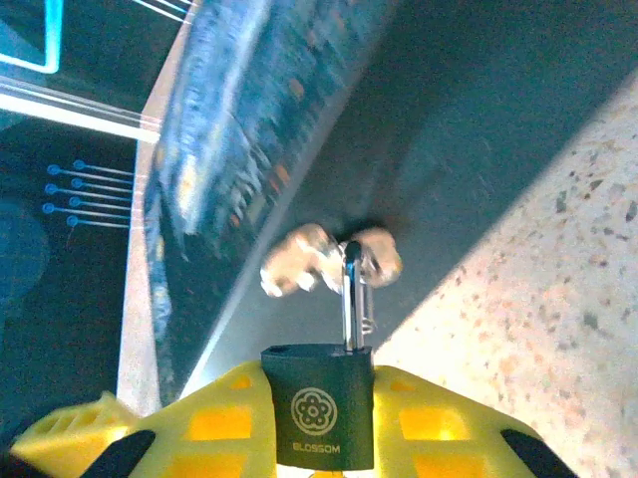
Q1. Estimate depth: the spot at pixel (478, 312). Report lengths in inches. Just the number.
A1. 4.9

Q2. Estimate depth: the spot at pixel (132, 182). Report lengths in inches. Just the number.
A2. 31.3

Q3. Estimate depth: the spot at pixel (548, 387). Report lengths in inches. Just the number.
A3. 4.1

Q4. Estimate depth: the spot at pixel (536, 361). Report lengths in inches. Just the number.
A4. 4.2

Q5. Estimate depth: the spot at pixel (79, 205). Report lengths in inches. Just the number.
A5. 28.8

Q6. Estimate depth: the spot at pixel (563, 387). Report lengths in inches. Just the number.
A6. 4.0

